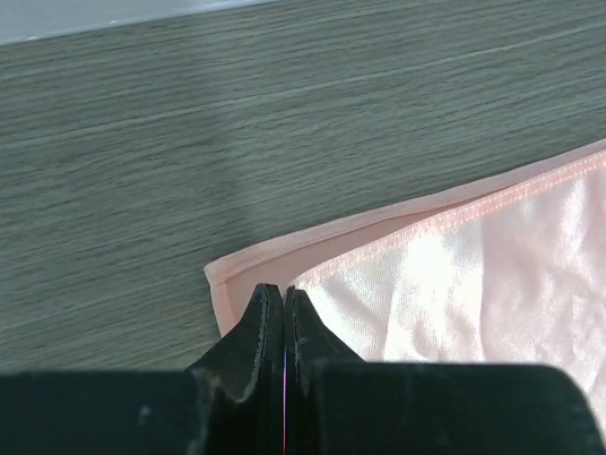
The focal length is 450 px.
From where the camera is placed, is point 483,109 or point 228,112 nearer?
point 228,112

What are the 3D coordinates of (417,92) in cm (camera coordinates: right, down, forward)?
(5.4, -6.4, 21.3)

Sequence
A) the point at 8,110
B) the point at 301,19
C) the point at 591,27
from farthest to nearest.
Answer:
the point at 591,27
the point at 301,19
the point at 8,110

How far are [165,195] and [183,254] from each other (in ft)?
0.086

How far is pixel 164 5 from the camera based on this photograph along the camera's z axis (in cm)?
19.4

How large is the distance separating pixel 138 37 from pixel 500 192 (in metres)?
0.181

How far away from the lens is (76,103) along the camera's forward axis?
0.185 metres

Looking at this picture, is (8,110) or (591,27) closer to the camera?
(8,110)

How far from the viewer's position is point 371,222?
0.203m

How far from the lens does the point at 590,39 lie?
0.232 metres

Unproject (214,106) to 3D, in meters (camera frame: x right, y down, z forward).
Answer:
(-0.039, -0.053, 0.196)

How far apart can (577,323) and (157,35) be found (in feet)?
0.781

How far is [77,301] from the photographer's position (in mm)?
178

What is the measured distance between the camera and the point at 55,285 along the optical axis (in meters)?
0.177

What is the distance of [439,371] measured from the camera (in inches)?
1.34

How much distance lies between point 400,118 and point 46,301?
0.174 metres

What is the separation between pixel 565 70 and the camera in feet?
0.747

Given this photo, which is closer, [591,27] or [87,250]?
[87,250]

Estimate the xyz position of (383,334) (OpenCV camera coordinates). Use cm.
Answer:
(3.6, 4.7, 19.5)

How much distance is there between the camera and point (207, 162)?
0.633ft

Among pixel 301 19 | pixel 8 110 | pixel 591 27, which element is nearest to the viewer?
pixel 8 110

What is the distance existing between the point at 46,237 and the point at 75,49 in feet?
0.265

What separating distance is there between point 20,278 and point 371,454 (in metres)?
0.187
